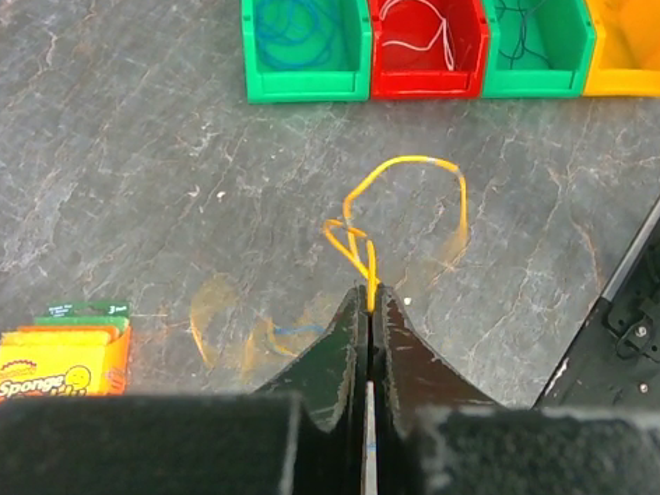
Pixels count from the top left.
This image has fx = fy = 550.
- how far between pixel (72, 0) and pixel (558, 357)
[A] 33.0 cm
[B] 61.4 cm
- [B] 61.4 cm
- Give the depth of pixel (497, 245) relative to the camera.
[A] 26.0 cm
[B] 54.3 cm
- [B] 54.3 cm
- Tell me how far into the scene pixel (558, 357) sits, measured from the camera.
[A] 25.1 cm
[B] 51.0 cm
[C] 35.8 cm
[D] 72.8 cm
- [B] 51.0 cm
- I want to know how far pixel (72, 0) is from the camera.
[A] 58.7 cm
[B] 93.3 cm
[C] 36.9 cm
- [A] 58.7 cm
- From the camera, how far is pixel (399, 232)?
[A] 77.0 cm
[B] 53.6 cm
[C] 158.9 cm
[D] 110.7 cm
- [B] 53.6 cm
